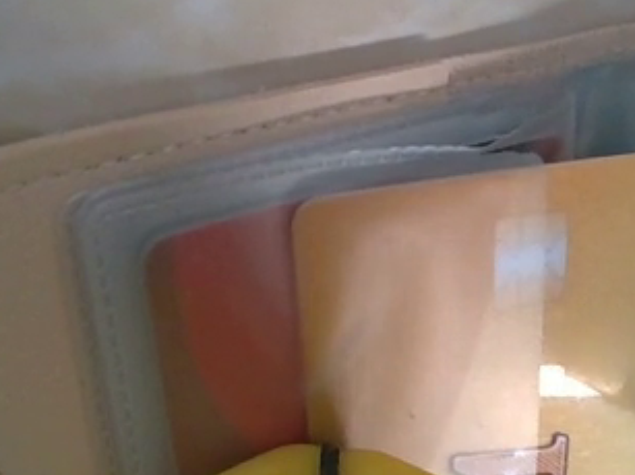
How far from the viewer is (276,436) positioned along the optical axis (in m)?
0.093

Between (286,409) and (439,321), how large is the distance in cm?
2.0

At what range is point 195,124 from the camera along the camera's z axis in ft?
0.266

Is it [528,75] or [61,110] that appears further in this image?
[528,75]

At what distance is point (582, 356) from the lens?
9.6 cm

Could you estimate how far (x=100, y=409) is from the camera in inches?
3.35

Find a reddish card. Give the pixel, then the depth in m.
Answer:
(218,333), 0.086 m

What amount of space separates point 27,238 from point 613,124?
0.075 m

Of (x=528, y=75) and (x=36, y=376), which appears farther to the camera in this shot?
(x=528, y=75)

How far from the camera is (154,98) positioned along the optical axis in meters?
0.078

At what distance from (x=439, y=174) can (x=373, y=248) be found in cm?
1.3

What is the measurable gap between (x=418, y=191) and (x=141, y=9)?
0.110ft

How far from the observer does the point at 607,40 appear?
0.352ft

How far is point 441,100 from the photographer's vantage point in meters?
0.095

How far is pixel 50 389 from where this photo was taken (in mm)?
83

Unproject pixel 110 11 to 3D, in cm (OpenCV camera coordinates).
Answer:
(-1.9, -2.1, 7.3)

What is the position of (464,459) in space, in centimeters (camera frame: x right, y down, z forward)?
(1.8, 2.6, 9.9)
